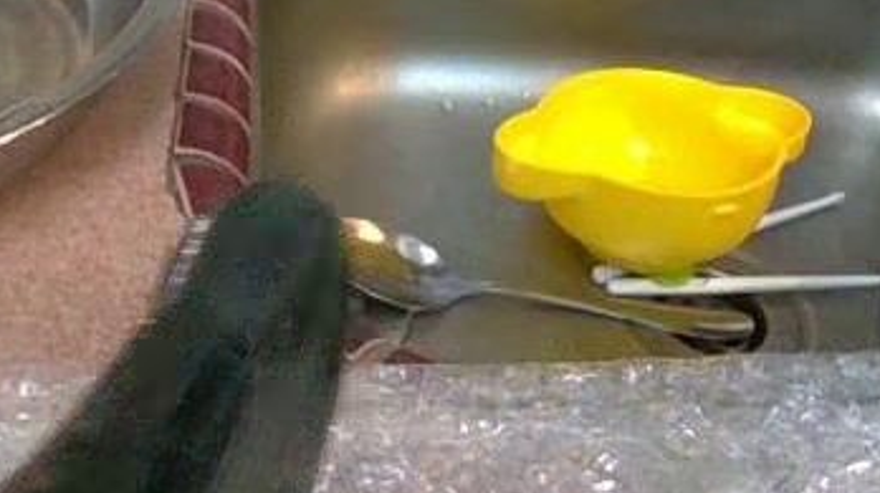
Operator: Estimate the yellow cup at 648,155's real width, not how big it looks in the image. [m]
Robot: Somewhere near 0.116 m.
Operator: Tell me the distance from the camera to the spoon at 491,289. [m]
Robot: It's 0.406 m away.
